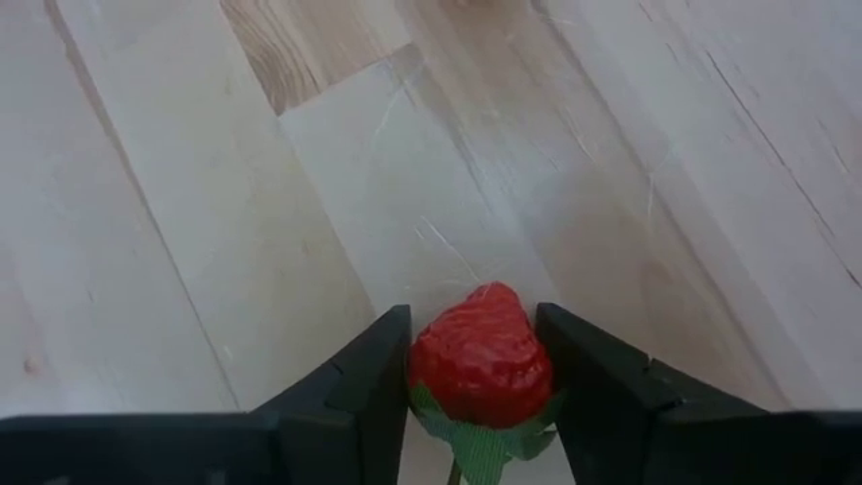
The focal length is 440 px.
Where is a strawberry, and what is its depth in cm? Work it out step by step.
Location: (480, 363)
Edges: (437, 315), (537, 455)
Size in the image = √((537 - 437)² + (455 - 315)²) = 172 px
Physical size ≈ 3.4 cm
Distance = focal length · physical size / size in the image = 440 · 3.4 / 172 = 8.7 cm
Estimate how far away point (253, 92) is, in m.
0.12
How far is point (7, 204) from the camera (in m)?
0.12
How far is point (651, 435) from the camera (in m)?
0.06
